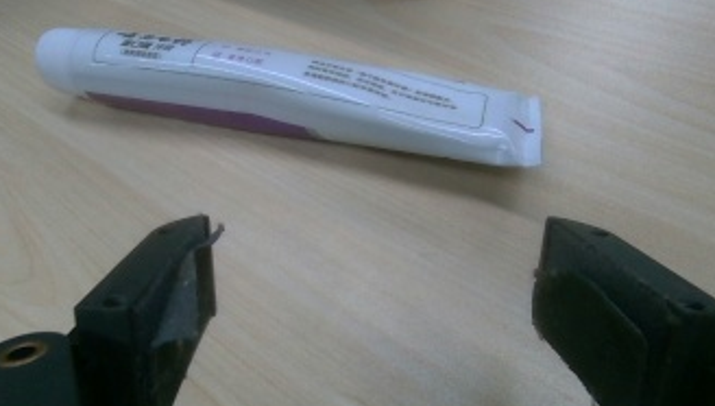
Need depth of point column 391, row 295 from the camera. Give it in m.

roughly 0.145 m

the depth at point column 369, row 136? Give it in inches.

roughly 6.4 in

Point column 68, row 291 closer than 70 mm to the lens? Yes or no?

no

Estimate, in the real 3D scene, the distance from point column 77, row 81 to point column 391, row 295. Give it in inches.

roughly 6.0 in

